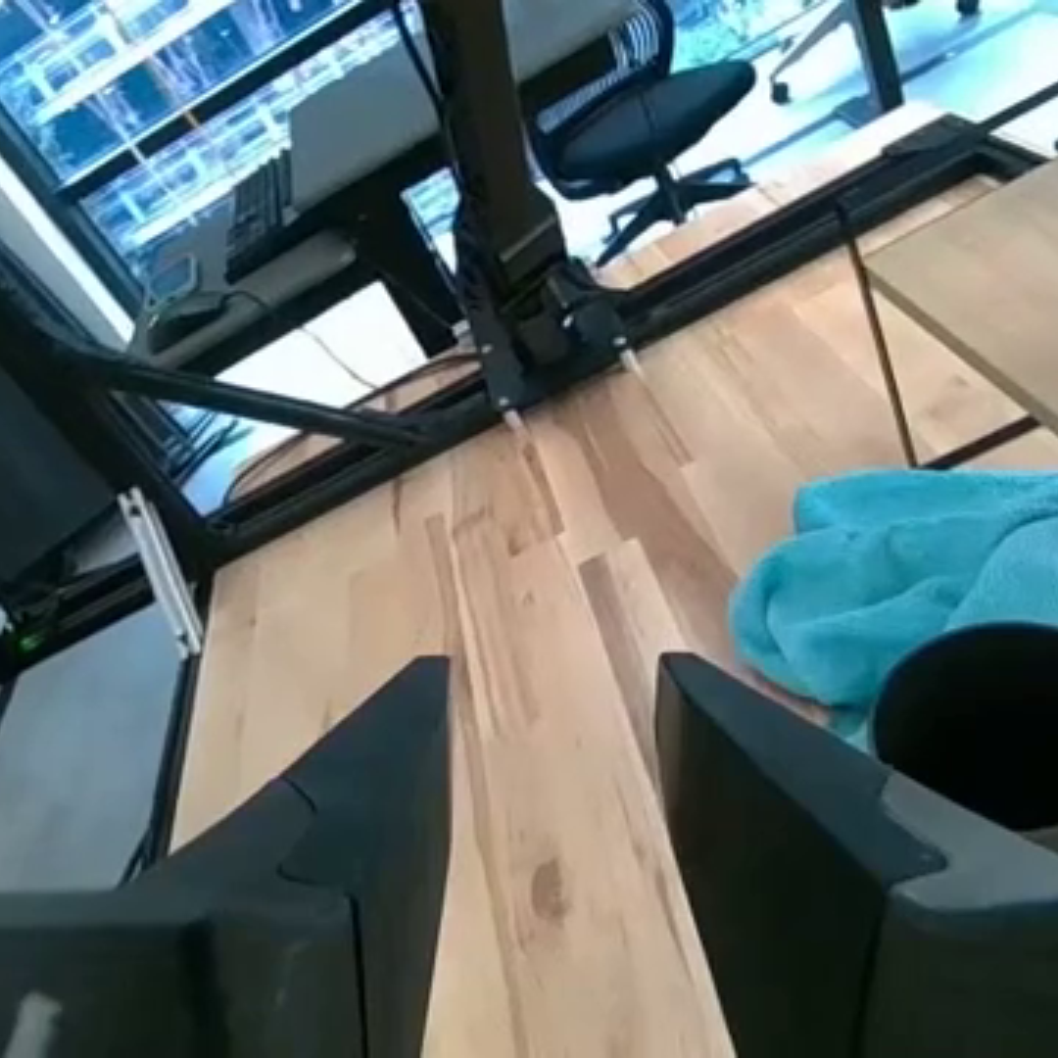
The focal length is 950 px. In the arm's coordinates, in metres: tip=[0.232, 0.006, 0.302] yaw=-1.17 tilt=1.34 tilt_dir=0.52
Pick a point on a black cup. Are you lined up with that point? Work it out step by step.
Black cup: pixel (1018, 718)
Where the gripper would land if lowered vertically: below the picture
Error right in the picture ≈ 0.082 m
Error up in the picture ≈ 0.143 m
Picture right, in the arm's axes = (cos(yaw), sin(yaw)) = (cos(-1.17), sin(-1.17)) = (0.390, -0.921)
Picture up, in the arm's axes = (-sin(yaw), cos(yaw)) = (0.921, 0.390)
Move = error right × picture right + error up × picture up = 0.082 × (0.390, -0.921) + 0.143 × (0.921, 0.390) = (0.164, -0.020) m
Goal = tip + move = (0.232, 0.006) + (0.164, -0.020) = (0.396, -0.014) m
Distance to move = √(0.164² + (-0.020)²) = 0.165 m
Lined up (within 0.02 m)? 0.165 ≥ 0.02, so no
